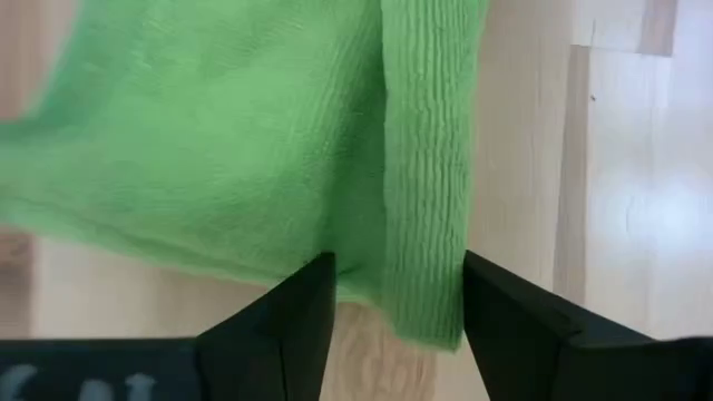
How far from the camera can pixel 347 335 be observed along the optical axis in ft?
0.408

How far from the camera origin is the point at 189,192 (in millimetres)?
111

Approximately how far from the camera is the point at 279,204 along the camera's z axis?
0.115 metres

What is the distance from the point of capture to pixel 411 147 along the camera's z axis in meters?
0.105

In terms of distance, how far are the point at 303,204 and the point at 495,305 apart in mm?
65

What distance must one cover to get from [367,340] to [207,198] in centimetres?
7.1

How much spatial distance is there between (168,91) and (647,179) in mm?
175

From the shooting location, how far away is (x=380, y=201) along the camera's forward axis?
0.380 feet

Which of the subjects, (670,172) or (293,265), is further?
(670,172)

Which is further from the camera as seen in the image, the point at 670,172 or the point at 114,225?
the point at 670,172

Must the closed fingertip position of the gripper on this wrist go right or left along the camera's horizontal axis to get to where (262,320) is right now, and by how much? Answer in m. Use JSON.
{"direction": "left", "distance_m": 0.028}

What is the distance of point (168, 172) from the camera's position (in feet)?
0.364

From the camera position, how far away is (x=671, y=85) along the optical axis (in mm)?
137

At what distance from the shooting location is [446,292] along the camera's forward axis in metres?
0.104

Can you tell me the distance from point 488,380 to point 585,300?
0.251 ft

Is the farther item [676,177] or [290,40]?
[676,177]

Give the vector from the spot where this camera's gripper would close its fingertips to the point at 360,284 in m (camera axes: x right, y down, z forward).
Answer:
(-0.010, 0.007, 0.007)

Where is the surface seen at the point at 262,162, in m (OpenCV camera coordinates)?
(-0.031, -0.014, 0.115)

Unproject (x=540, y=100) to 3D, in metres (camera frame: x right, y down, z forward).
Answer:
(0.066, -0.038, 0.131)

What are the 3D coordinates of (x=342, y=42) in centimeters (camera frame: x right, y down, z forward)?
(-0.6, -5.2, 11.6)

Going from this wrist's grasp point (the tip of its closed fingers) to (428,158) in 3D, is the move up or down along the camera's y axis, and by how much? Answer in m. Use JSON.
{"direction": "up", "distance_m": 0.032}

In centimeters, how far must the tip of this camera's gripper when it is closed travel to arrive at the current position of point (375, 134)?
4.3

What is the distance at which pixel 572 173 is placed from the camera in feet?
0.438

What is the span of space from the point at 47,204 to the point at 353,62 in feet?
0.332

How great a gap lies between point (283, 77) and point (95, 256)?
83 millimetres
